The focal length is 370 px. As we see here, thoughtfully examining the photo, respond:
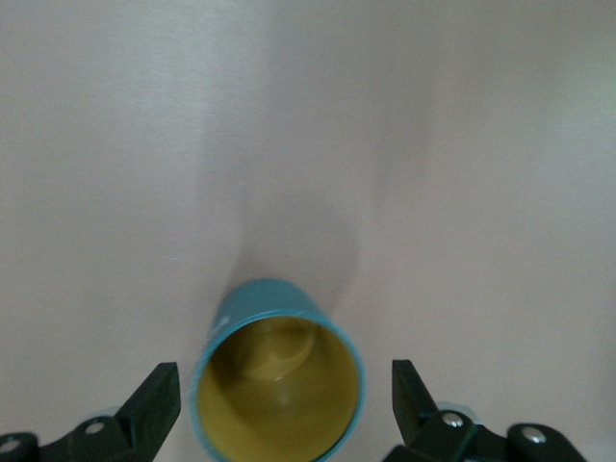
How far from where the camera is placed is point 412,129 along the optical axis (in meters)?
0.27

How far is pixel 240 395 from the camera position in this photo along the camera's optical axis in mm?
234

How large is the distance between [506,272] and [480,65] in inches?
6.29

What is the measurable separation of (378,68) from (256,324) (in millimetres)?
197

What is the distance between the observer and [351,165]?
0.862 feet

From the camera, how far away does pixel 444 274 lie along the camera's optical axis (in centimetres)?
28.3

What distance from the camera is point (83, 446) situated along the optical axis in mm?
96

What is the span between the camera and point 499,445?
10.0 cm

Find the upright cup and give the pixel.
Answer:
[280,386]

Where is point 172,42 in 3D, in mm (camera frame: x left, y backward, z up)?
(88, -236, 121)

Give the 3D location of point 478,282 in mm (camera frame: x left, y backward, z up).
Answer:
(-131, -289, -39)

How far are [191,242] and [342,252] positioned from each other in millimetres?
104

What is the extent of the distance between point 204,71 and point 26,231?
0.15 metres

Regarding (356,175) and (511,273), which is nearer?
(356,175)

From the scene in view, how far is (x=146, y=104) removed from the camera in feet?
0.77

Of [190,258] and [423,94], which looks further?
[423,94]

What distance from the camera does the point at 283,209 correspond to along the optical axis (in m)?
0.26

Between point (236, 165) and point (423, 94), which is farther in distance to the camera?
point (423, 94)
